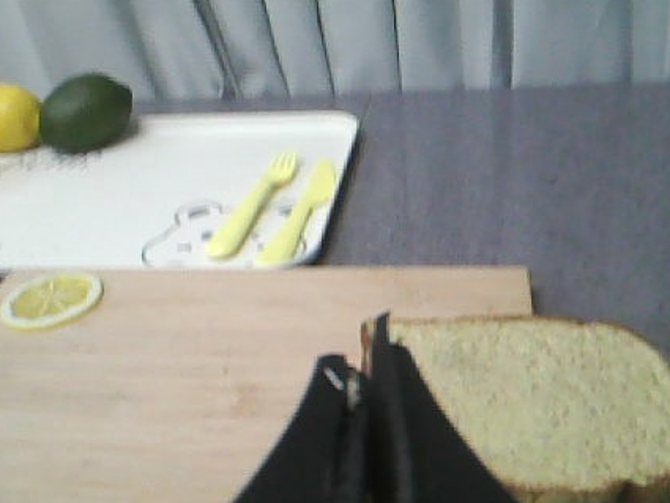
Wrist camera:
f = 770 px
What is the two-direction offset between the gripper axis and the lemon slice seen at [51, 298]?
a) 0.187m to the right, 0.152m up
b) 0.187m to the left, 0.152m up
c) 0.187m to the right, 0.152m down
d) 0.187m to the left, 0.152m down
d
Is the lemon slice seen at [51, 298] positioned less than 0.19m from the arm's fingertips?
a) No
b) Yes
a
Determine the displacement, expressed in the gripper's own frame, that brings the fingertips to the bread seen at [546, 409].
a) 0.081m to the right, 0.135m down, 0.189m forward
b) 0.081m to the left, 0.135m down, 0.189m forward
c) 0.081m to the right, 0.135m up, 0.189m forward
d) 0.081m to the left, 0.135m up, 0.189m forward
a
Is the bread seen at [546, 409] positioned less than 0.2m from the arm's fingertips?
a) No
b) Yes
a
